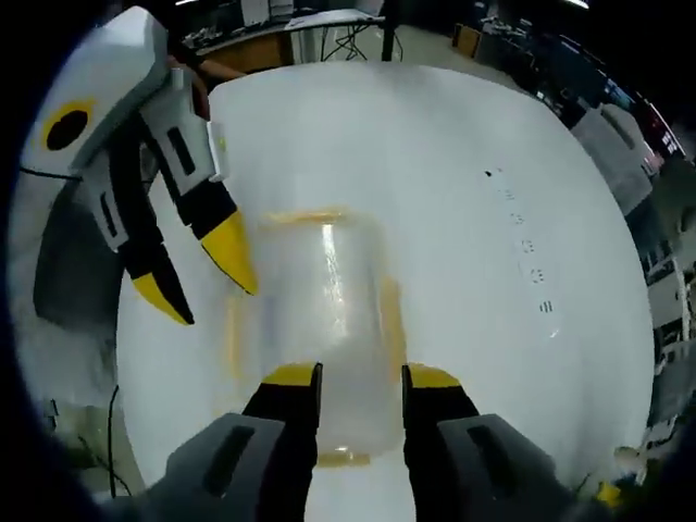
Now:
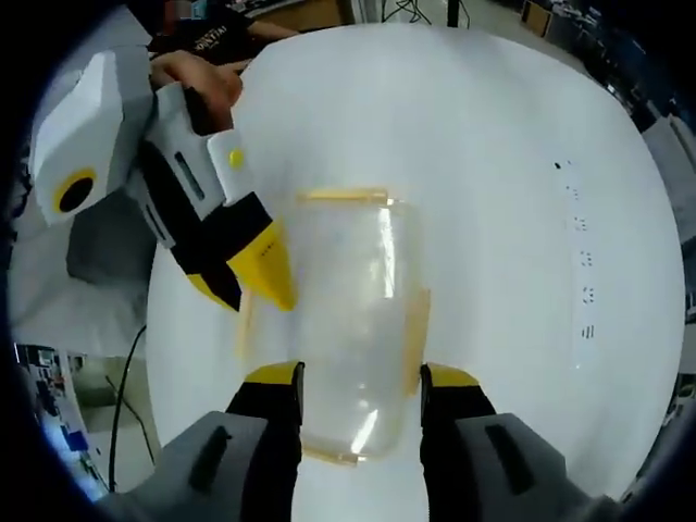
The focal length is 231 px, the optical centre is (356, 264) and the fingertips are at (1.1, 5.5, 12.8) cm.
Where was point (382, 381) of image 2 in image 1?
[368, 386]
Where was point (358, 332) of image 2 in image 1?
[339, 340]
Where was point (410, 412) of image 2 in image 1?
[396, 411]
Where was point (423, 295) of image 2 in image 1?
[393, 298]
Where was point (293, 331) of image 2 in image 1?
[277, 346]
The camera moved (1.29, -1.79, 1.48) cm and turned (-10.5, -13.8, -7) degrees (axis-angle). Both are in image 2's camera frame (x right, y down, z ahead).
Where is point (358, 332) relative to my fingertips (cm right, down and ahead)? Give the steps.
Match in image 1: (339, 340)
Lens distortion: too large to triangulate
Depth ≈ 19.5 cm
Right of the camera ≈ 0.1 cm
Down from the camera ≈ 5.9 cm
From the fingertips = (right, down, depth) - fingertips = (0.1, 5.9, 19.5) - (1.1, 5.5, 12.8) = (-1.0, 0.4, 6.7) cm
Would closing now pinch that exact spot? no
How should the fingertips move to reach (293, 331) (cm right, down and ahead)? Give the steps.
Match in image 1: (277, 346)
Lens distortion: too large to triangulate
Depth ≈ 20.5 cm
Right of the camera ≈ -6.0 cm
Down from the camera ≈ 6.3 cm
From the fingertips = (right, down, depth) - fingertips = (-6.0, 6.3, 20.5) - (1.1, 5.5, 12.8) = (-7.1, 0.8, 7.7) cm
Would closing now pinch that exact spot? no
